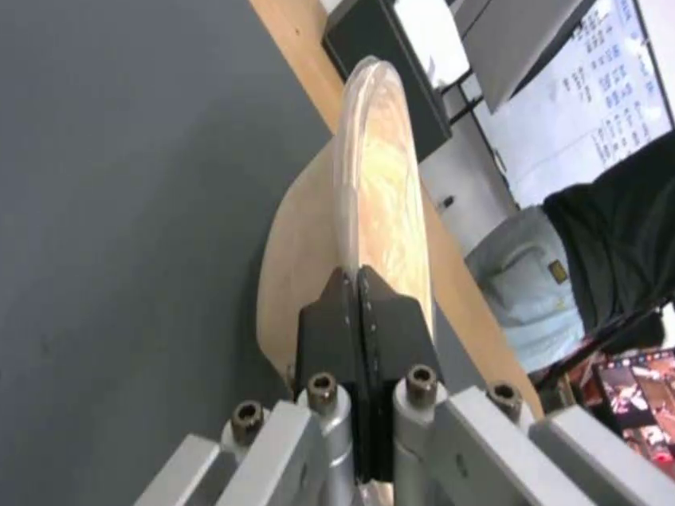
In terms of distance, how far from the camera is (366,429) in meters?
0.106

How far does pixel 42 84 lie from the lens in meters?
0.164

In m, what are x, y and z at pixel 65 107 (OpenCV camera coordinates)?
(-0.122, -0.049, 0.169)

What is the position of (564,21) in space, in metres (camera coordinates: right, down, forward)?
(0.768, -0.589, 1.356)

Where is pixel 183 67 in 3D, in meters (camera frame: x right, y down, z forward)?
(-0.101, -0.091, 0.252)

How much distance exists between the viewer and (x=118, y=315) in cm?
15.5

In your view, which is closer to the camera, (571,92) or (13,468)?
(13,468)

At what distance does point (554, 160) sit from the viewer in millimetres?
2507

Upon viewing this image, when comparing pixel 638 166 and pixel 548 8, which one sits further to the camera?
pixel 548 8

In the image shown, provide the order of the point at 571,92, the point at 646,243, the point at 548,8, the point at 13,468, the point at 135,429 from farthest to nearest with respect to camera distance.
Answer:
the point at 571,92 → the point at 548,8 → the point at 646,243 → the point at 135,429 → the point at 13,468

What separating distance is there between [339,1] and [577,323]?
3.217ft

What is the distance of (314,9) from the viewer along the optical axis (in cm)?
56.1

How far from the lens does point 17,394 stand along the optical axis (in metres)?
0.118

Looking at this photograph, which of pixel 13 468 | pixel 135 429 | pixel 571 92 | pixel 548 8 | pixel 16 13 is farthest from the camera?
pixel 571 92

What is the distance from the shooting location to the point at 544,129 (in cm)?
244.4

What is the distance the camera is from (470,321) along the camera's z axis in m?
0.660

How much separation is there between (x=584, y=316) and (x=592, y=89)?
1.628 meters

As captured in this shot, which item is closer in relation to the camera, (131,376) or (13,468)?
(13,468)

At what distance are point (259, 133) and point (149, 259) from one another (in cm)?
14.4

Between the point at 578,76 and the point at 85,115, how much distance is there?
2677mm

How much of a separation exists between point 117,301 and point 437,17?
53.7cm

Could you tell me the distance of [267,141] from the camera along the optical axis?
1.002ft

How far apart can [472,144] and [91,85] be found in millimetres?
2826
